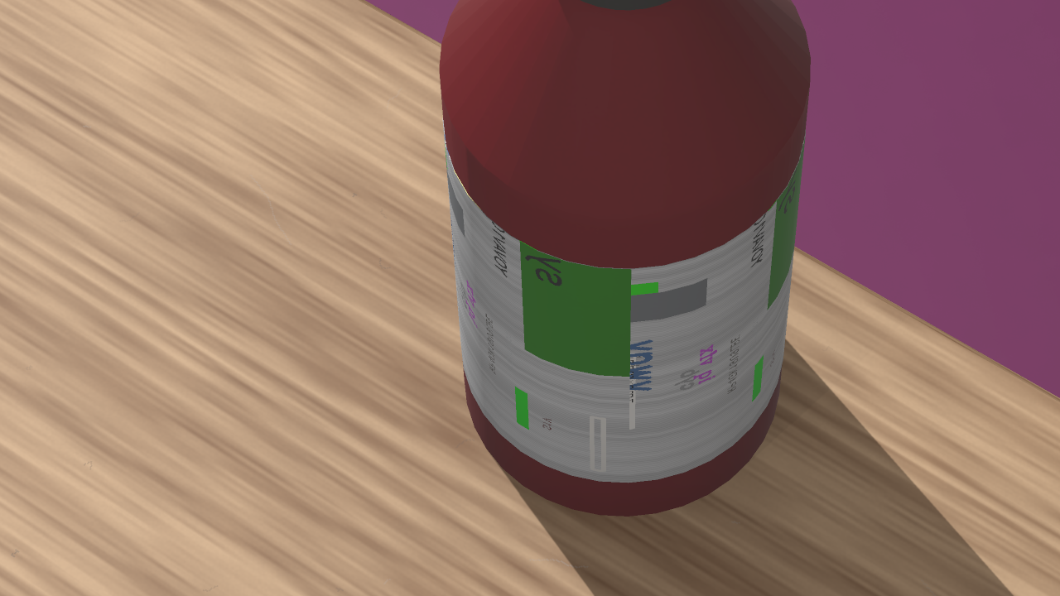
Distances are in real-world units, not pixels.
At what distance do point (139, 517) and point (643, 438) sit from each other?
4.23 inches

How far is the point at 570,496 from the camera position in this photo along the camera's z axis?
621mm

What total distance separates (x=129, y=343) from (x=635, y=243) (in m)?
0.154

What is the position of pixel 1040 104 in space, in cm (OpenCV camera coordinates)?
(25.9, -9.8, 156.0)

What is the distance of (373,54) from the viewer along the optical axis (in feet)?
2.248

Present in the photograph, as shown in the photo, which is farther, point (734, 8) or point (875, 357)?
point (875, 357)

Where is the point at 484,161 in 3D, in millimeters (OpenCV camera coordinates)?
(-8, -24, 534)

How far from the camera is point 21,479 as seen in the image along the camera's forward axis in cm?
63.2

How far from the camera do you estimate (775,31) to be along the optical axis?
0.535m

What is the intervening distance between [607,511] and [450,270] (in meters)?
0.067

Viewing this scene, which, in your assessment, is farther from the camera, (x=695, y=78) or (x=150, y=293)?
(x=150, y=293)

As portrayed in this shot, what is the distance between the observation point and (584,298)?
55.3 cm

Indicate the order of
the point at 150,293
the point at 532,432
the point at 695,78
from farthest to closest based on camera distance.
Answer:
the point at 150,293
the point at 532,432
the point at 695,78

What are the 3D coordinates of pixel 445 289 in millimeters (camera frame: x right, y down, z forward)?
(-18, -2, 653)

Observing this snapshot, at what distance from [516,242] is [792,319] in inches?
4.61

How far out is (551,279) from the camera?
0.551 meters

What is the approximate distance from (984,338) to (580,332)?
0.951 meters

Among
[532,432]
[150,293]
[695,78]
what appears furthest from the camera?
[150,293]

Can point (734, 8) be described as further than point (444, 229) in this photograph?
No

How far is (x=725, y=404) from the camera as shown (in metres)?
0.598

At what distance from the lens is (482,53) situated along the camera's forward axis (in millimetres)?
532

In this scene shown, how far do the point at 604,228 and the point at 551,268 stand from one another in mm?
20

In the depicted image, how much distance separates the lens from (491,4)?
0.533m
